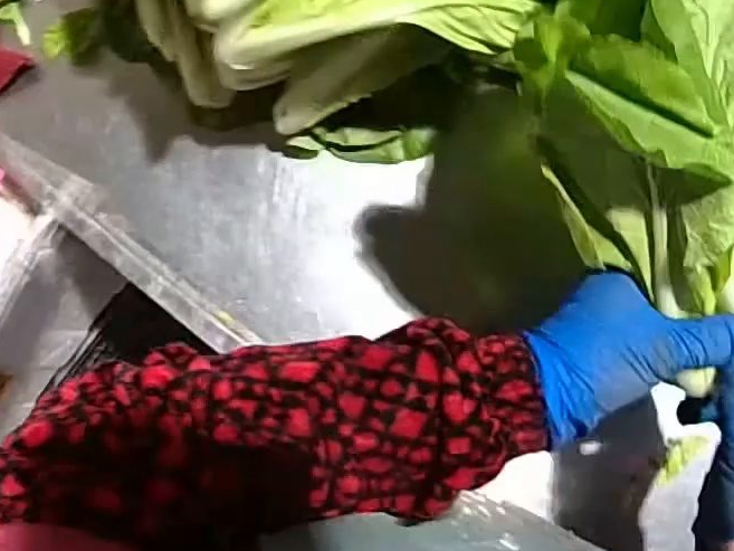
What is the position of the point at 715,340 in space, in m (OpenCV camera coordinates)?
(0.167, 0.033, 0.297)

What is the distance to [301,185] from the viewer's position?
0.500 m

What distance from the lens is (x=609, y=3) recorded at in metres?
0.277

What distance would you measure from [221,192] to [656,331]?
1.083 feet

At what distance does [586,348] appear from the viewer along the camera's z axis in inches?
11.65

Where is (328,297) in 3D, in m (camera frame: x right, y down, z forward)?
(-0.027, 0.016, 0.490)

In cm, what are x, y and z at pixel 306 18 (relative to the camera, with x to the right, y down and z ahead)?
(-3.2, -14.1, 35.9)

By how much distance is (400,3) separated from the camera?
355mm

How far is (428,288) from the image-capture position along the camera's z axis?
66.2 cm

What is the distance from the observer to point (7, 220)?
1.584 ft

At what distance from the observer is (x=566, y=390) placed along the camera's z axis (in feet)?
0.968

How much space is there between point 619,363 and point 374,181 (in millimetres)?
251

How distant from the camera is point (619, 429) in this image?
48.0 cm

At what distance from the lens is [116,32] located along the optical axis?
0.515 m
